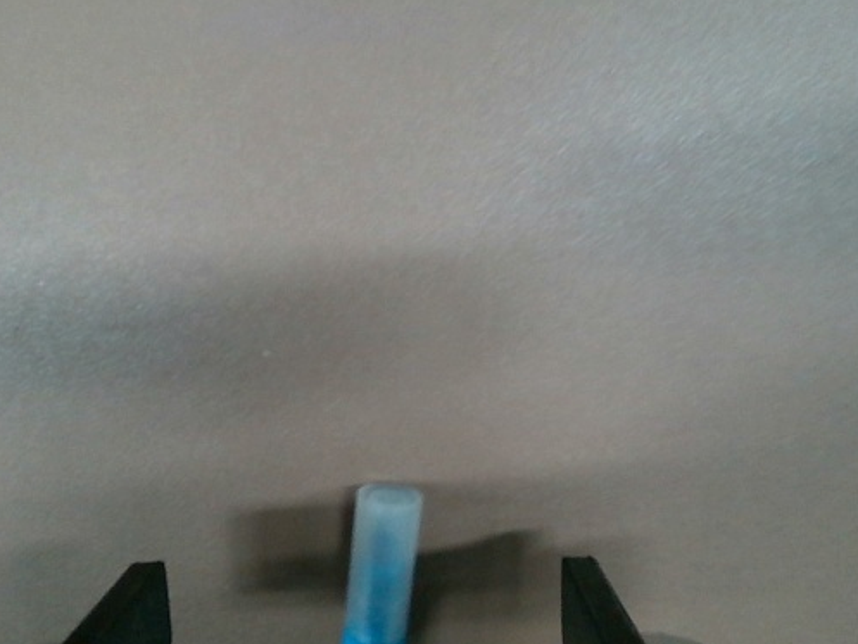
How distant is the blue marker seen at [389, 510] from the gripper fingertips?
1.7 centimeters.

